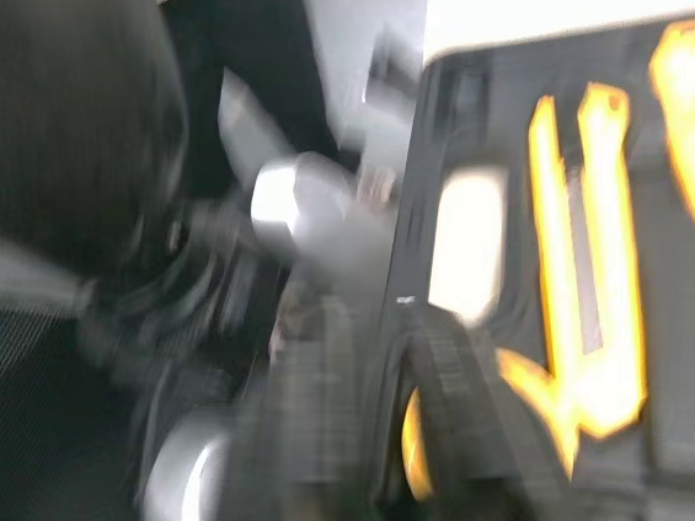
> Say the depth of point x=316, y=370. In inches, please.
Approx. 2.6 inches
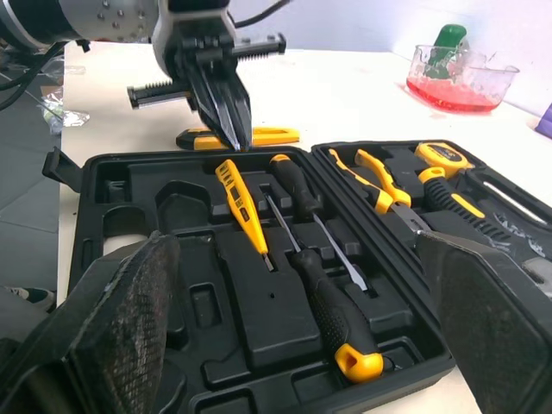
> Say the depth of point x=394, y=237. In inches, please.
Approx. 9.2 inches
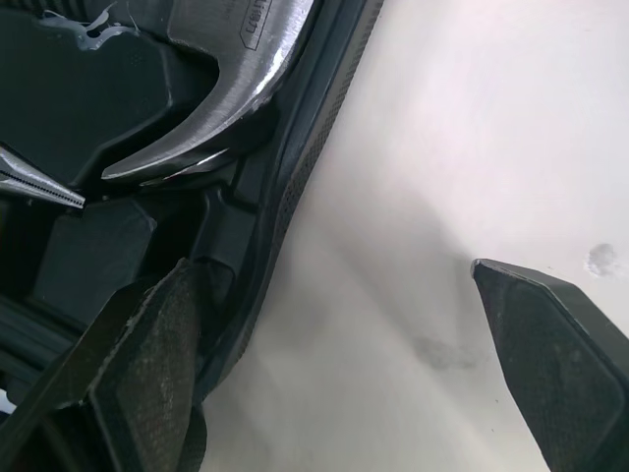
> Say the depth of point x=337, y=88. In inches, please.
Approx. 3.9 inches
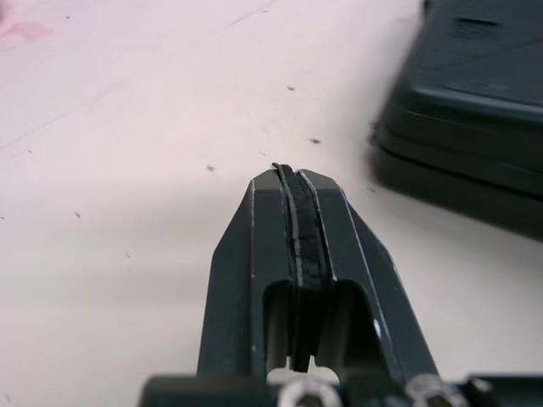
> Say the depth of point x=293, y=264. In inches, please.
Approx. 2.4 inches
